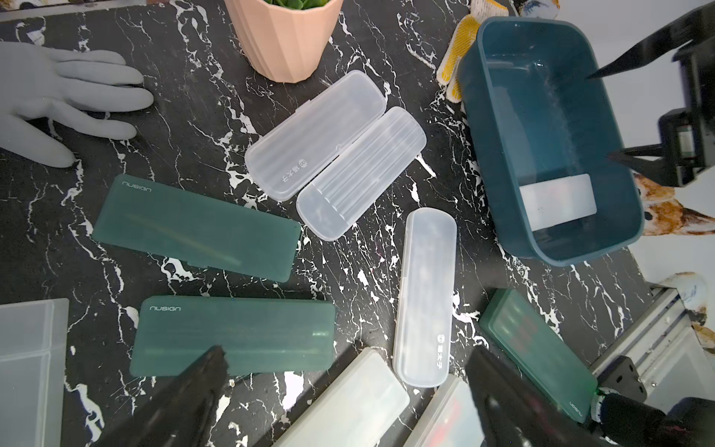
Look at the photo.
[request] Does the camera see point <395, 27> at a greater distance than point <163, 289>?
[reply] yes
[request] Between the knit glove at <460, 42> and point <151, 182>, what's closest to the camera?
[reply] Point <151, 182>, it seems.
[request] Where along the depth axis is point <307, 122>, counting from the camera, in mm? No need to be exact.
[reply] I'd estimate 328 mm.
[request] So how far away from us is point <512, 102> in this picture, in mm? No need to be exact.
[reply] That's 445 mm.
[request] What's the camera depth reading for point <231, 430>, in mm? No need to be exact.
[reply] Depth: 266 mm.
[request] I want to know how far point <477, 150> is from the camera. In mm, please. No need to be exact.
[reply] About 383 mm from the camera.
